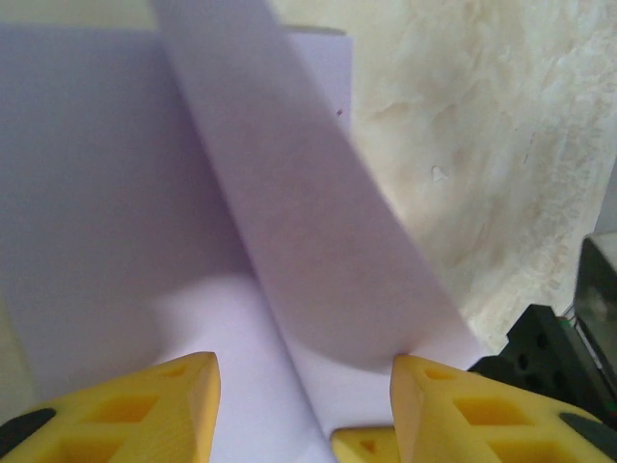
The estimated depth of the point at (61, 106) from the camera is 3 in.
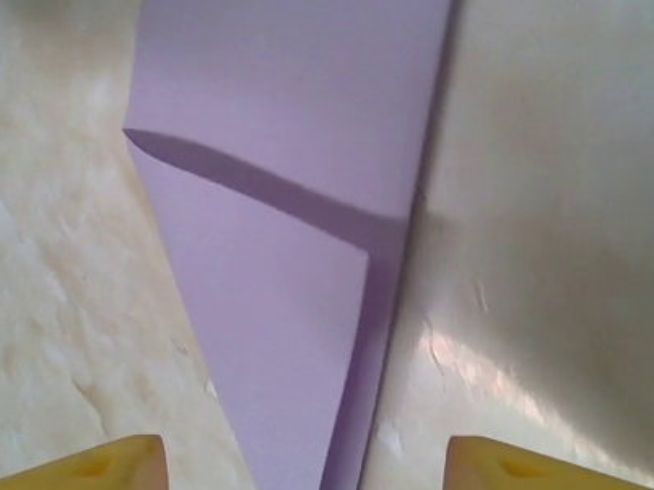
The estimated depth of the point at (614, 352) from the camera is 4 in.
